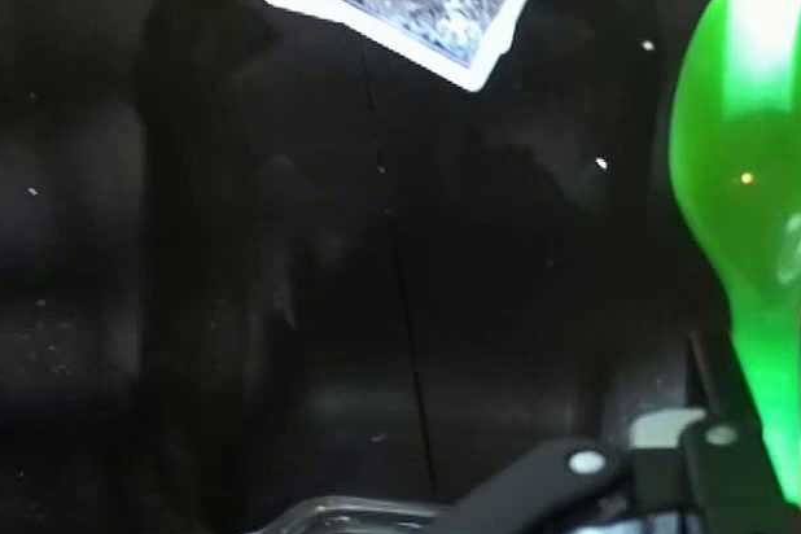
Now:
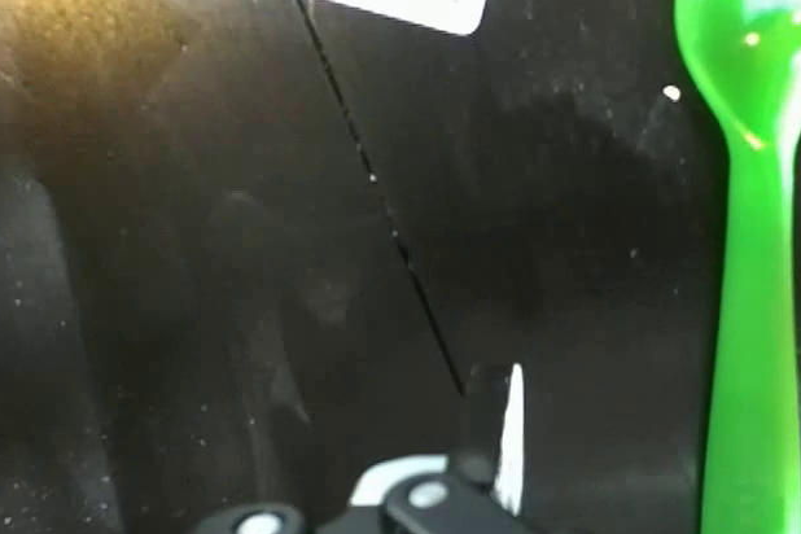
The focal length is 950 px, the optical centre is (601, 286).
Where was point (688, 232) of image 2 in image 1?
[591, 257]
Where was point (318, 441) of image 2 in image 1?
[298, 342]
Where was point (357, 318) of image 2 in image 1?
[346, 262]
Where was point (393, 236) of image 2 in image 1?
[386, 213]
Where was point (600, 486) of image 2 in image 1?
[489, 413]
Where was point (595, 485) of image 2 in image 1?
[486, 411]
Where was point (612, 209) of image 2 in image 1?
[543, 229]
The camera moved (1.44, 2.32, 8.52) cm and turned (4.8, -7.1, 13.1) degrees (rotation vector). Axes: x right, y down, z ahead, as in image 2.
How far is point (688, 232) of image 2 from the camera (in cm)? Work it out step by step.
Same point in image 1: (591, 257)
Lens distortion: small
With the camera's turn undone = (591, 257) rotated by (-4.8, 7.1, -13.1) degrees = (711, 326)
Parallax in y = 326 − 232 = 94 px
Pixels from centre = 326 − 286 = 40 px
Depth = (focal length × move down − pixels from centre × move ahead) / parallax = (950 × 2.32 − 40 × 8.52) / 94 = (2204 − 340.8) / 94 = 1863.2 / 94 = 19.8 cm
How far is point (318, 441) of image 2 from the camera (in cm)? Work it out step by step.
Same point in image 1: (298, 342)
Lens distortion: small
With the camera's turn undone = (298, 342) rotated by (-4.8, 7.1, -13.1) degrees = (449, 472)
Parallax in x = 449 − 318 = 131 px
Pixels from centre = 449 − 601 = -152 px
Depth = (focal length × move right − pixels from centre × move ahead) / parallax = (950 × 1.44 − (-152) × 8.52) / 131 = (1368 − (-1295.04)) / 131 = 2663.04 / 131 = 20.3 cm
